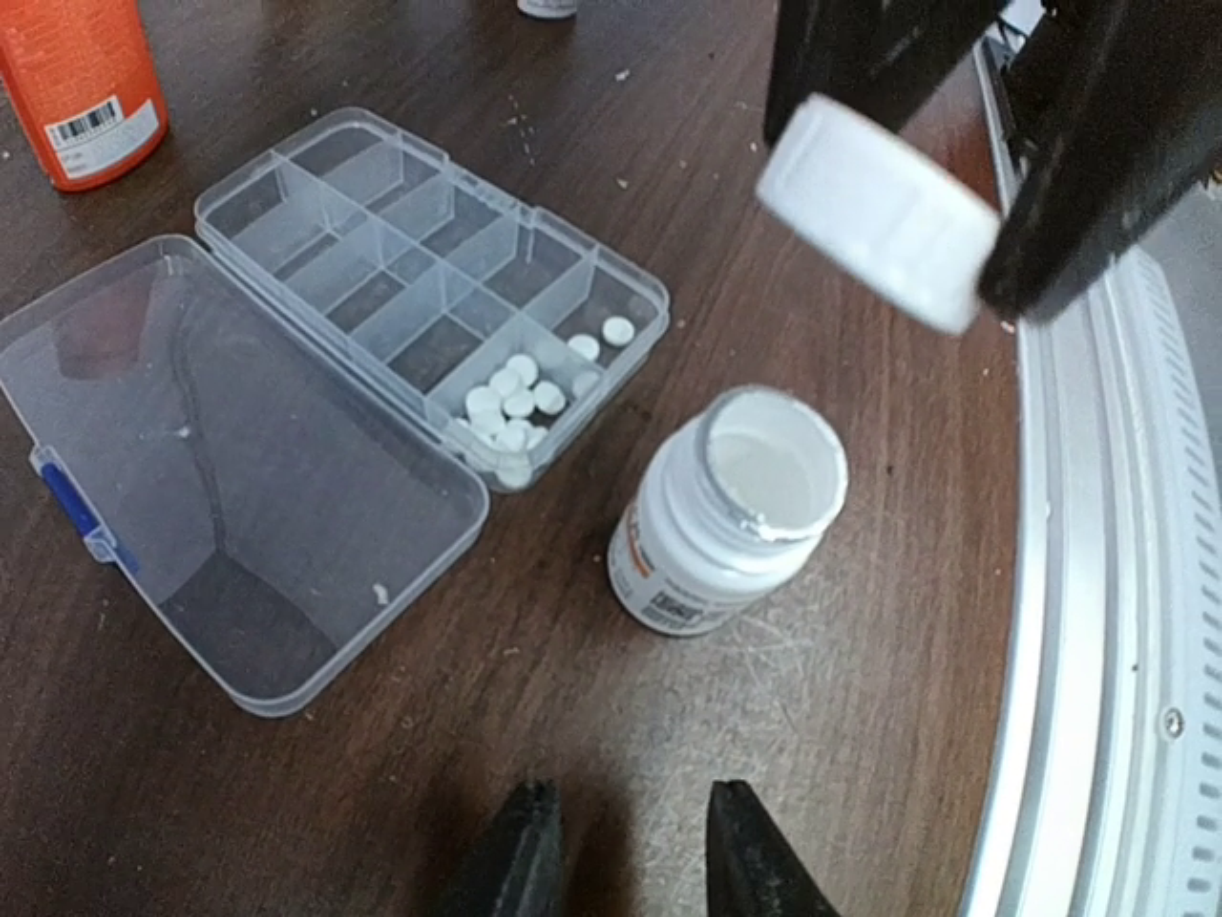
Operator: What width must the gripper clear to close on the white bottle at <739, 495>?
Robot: 3.0 cm
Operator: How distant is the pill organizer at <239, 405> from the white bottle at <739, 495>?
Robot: 12.3 cm
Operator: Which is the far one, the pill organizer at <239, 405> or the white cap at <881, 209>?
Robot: the pill organizer
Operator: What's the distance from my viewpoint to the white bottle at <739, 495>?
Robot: 9.3 cm
